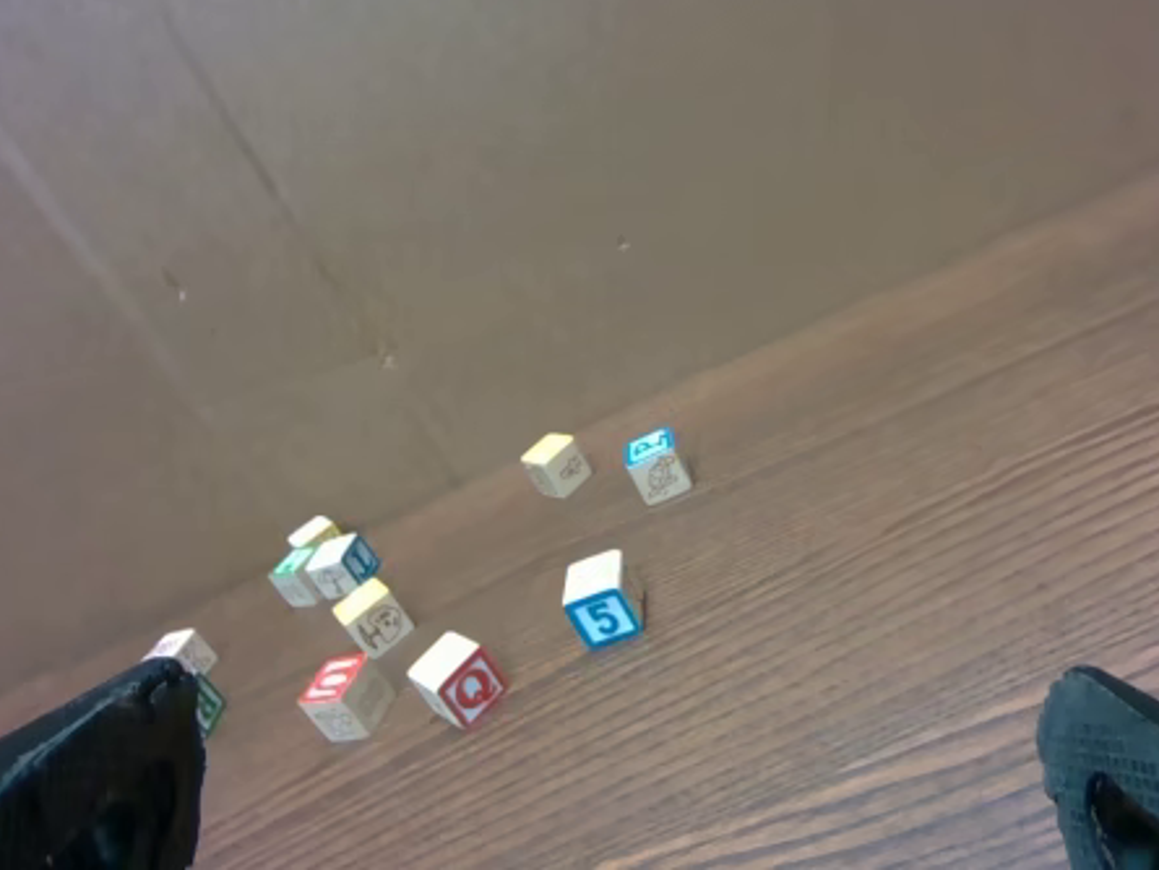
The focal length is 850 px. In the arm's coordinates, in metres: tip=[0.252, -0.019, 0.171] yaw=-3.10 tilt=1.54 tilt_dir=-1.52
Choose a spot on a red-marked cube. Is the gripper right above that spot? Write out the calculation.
Red-marked cube: at (345, 701)
Going straight down, the gripper lands: below the picture
Error right in the picture ≈ -0.242 m
Error up in the picture ≈ 0.240 m
Picture right, in the arm's axes = (cos(yaw), sin(yaw)) = (cos(-3.10), sin(-3.10)) = (-0.999, -0.042)
Picture up, in the arm's axes = (-sin(yaw), cos(yaw)) = (0.042, -0.999)
Move = error right × picture right + error up × picture up = -0.242 × (-0.999, -0.042) + 0.240 × (0.042, -0.999) = (0.252, -0.230) m
New position = tip + move = (0.252, -0.019) + (0.252, -0.230) = (0.504, -0.249) m
Distance to move = √(0.252² + (-0.230)²) = 0.341 m
Lined up (within 0.02 m)? 0.341 ≥ 0.02, so no
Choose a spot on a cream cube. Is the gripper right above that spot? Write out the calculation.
Cream cube: at (373, 618)
Going straight down, the gripper lands: below the picture
Error right in the picture ≈ -0.251 m
Error up in the picture ≈ 0.311 m
Picture right, in the arm's axes = (cos(yaw), sin(yaw)) = (cos(-3.10), sin(-3.10)) = (-0.999, -0.042)
Picture up, in the arm's axes = (-sin(yaw), cos(yaw)) = (0.042, -0.999)
Move = error right × picture right + error up × picture up = -0.251 × (-0.999, -0.042) + 0.311 × (0.042, -0.999) = (0.264, -0.300) m
New position = tip + move = (0.252, -0.019) + (0.264, -0.300) = (0.516, -0.319) m
Distance to move = √(0.264² + (-0.300)²) = 0.400 m
Lined up (within 0.02 m)? 0.400 ≥ 0.02, so no
